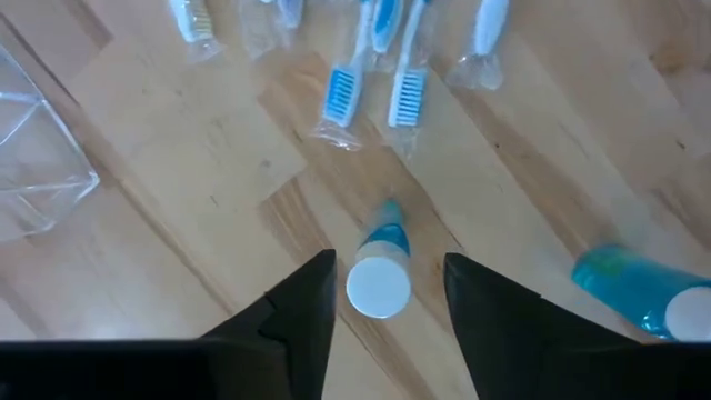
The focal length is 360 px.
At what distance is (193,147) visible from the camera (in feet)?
0.720

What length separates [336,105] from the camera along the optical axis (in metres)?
0.198

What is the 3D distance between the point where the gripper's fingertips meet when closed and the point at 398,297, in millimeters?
20

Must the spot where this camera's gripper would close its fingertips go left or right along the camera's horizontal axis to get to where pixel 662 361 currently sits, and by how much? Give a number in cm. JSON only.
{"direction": "right", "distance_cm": 2.3}

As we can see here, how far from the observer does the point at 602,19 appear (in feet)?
0.641

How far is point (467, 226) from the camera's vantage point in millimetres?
214

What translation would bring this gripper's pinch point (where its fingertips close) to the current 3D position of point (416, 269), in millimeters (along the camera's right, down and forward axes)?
(25, 21, 111)

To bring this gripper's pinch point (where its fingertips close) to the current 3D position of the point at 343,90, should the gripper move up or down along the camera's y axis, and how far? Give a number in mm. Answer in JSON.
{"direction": "up", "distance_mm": 81}

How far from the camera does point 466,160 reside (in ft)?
0.687

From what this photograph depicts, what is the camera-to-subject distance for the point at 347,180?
0.214 m

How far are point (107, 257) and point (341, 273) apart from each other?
15.4 centimetres

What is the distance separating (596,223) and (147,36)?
0.950 ft

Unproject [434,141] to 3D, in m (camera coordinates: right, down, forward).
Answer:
(0.044, -0.036, 0.209)

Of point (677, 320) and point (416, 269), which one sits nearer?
point (677, 320)

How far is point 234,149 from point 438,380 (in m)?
0.193

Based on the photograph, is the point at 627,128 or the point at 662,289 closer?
the point at 662,289

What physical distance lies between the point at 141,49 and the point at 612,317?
32.9 centimetres

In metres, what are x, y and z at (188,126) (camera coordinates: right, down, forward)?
(-0.104, -0.047, 0.218)

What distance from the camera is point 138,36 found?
0.216 meters

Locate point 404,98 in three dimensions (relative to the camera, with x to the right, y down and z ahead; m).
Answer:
(0.025, -0.058, 0.196)

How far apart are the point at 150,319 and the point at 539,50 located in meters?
0.291

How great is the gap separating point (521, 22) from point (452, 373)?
214 millimetres

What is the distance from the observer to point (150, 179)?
0.224 m

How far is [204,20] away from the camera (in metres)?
0.202
